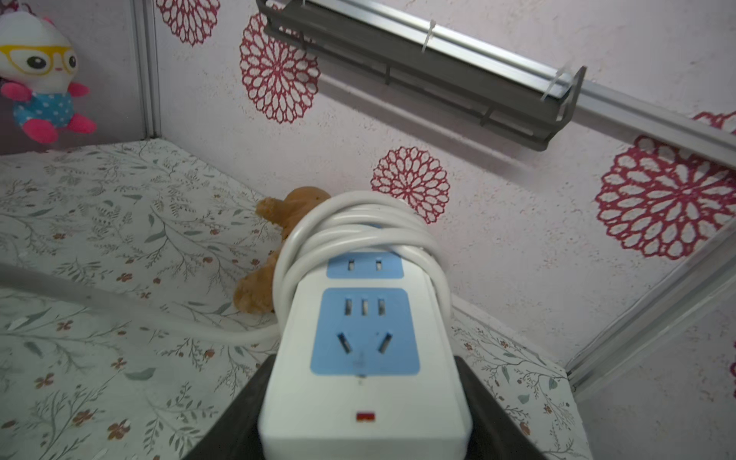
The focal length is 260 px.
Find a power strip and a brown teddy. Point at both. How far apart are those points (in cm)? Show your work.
Power strip: pixel (366, 396), depth: about 6.7 cm
Brown teddy: pixel (285, 213), depth: about 47.6 cm
Difference in the image plane: about 16.2 cm
Depth difference = 47.6 - 6.7 = 40.9 cm
Straight-line distance = sqrt(difference in the image plane^2 + depth difference^2) = sqrt(16.2^2 + 40.9^2) = 44.0 cm
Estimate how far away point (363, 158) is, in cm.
56.8
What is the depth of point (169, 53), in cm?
65.9
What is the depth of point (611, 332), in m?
0.48
